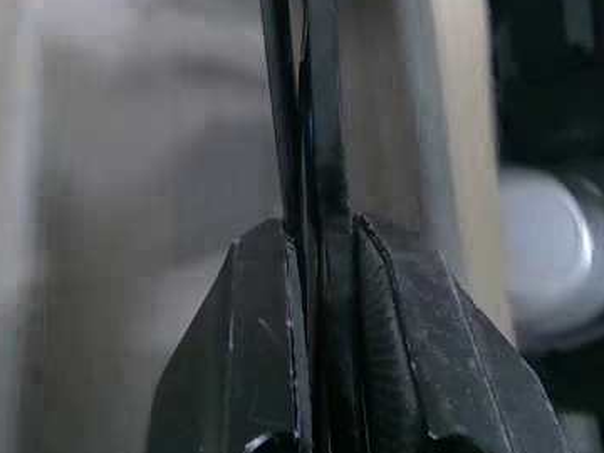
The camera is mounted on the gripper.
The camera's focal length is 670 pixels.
How far are the surface at 571,306 and the surface at 374,334 from each other? In cm, please. Roughly is fine. Answer in a sentence.
Answer: The surface at 571,306 and the surface at 374,334 are 29 cm apart.
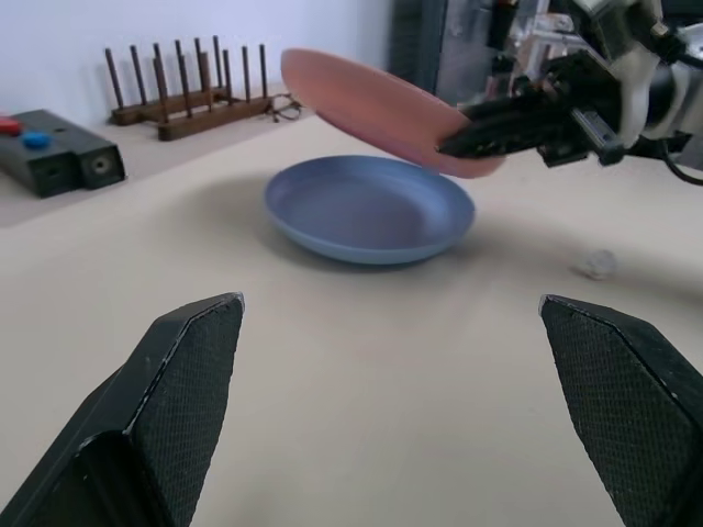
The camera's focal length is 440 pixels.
How far are the surface at 536,281 and the surface at 364,88 from each other? In cm, please. Roughly is fine. Answer in a sentence.
Answer: The surface at 536,281 and the surface at 364,88 are 19 cm apart.
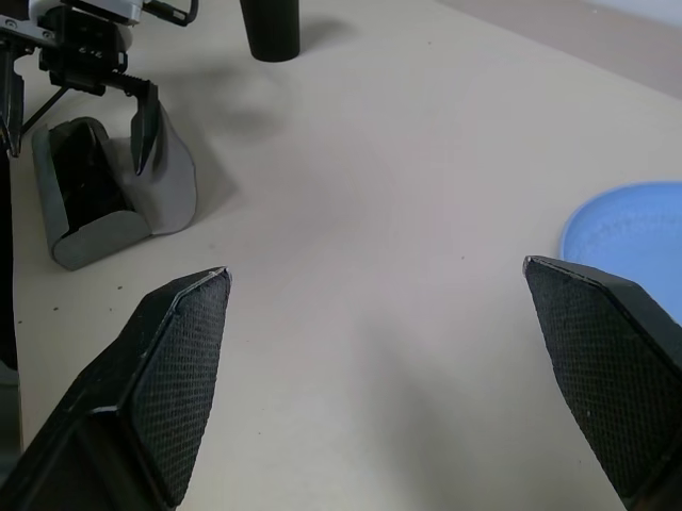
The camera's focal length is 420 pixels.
How far are the surface at 166,463 and the surface at 112,183 from each other? In cm, please. Roughly is fine. Answer in a sentence.
Answer: The surface at 166,463 and the surface at 112,183 are 29 cm apart.
